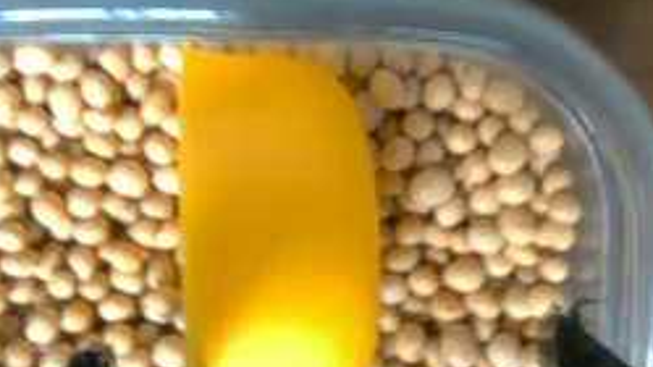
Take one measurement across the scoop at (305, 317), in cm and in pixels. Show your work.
Actual span ≈ 3.2 cm
Edges: (188, 320), (379, 316)
Span in the image = √((379 − 188)² + (320 − 316)²) = 191 px
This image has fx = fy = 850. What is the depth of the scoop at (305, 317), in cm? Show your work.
Depth = focal length × actual span / span in the image = 850 × 3.2 / 191 = 14.2 cm
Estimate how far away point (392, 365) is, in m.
0.16
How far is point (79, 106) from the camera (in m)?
0.15
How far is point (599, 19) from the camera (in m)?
0.19
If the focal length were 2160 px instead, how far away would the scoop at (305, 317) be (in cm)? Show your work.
Depth = focal length × actual span / span in the image = 2160 × 3.2 / 191 = 36.2 cm
